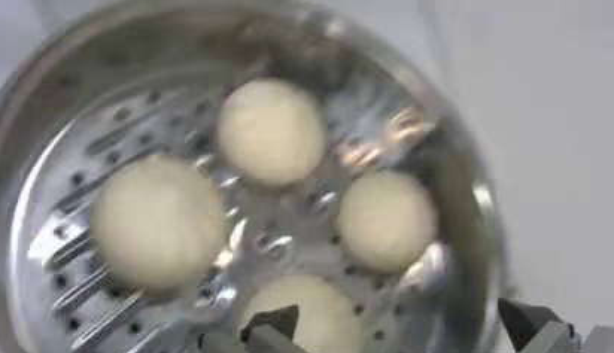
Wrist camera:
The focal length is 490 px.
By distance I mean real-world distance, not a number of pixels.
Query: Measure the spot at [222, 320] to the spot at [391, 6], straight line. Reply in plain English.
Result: I'd say 573 millimetres.
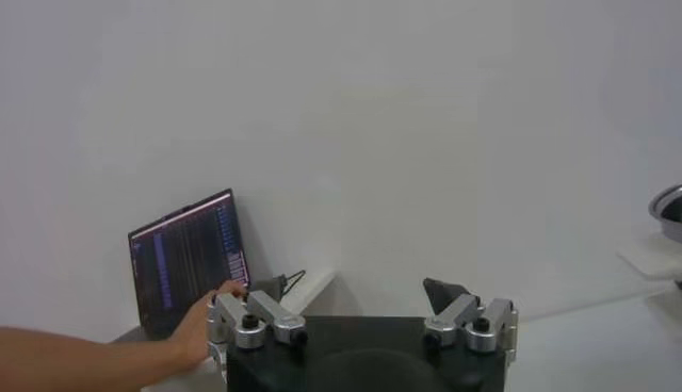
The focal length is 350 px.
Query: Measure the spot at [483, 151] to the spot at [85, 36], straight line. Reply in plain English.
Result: I'd say 1041 millimetres.
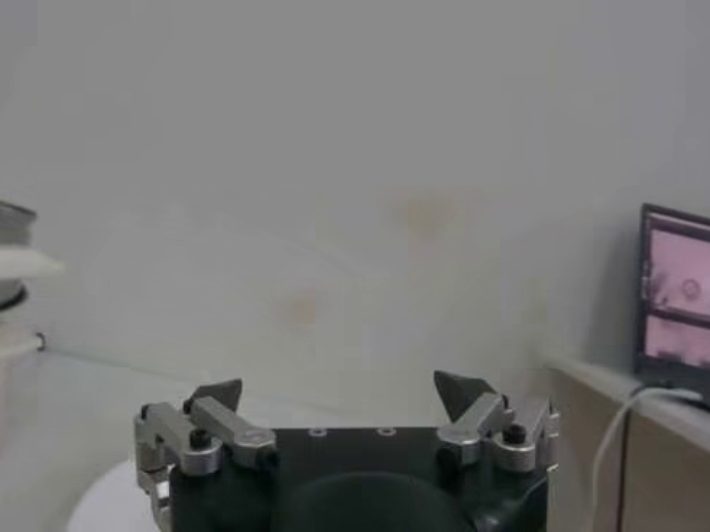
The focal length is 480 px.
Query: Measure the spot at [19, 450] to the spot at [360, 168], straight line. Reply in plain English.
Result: I'd say 537 millimetres.
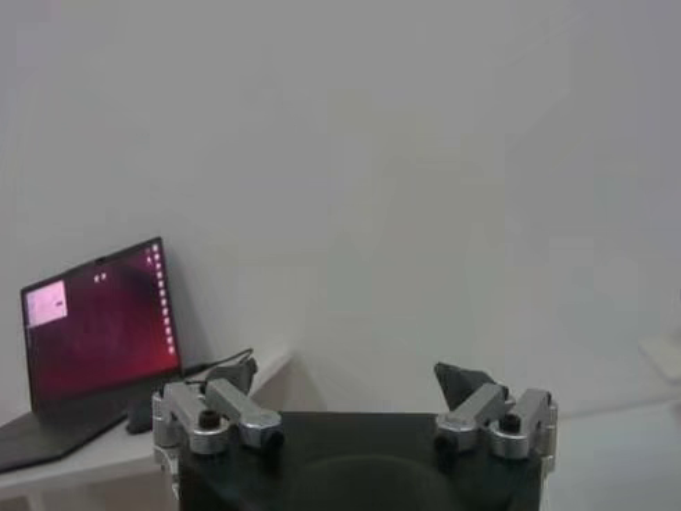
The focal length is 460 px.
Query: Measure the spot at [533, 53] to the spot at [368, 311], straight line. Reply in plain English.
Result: I'd say 442 millimetres.
